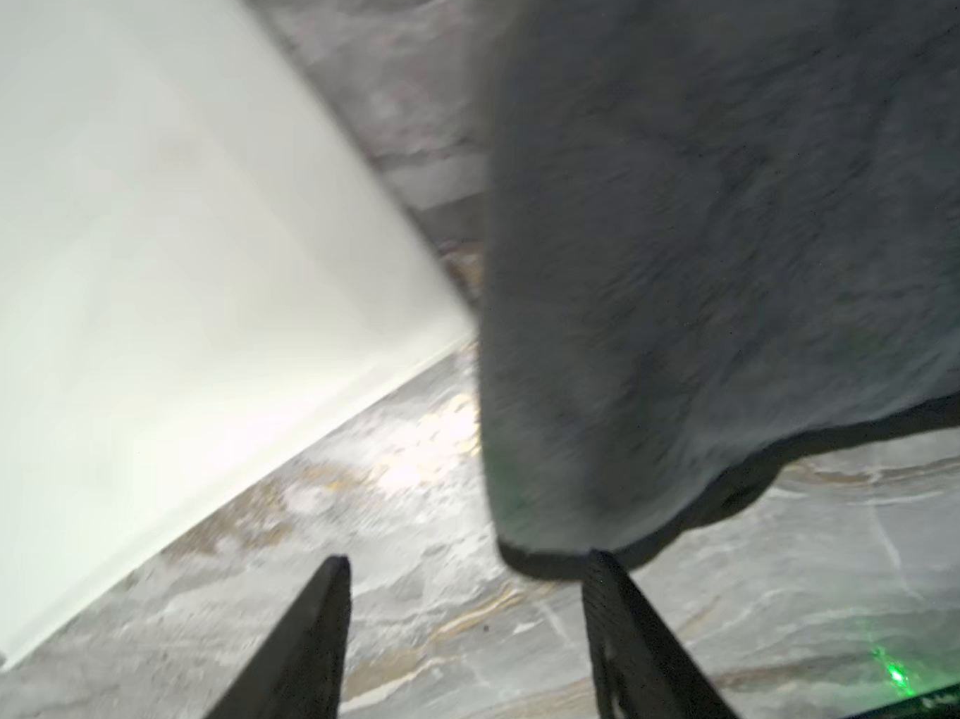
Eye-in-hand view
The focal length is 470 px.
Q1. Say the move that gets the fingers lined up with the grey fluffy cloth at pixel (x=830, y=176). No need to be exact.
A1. Right 79 millimeters, up 66 millimeters.

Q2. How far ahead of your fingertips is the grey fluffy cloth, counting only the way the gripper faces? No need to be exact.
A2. ~48 millimeters.

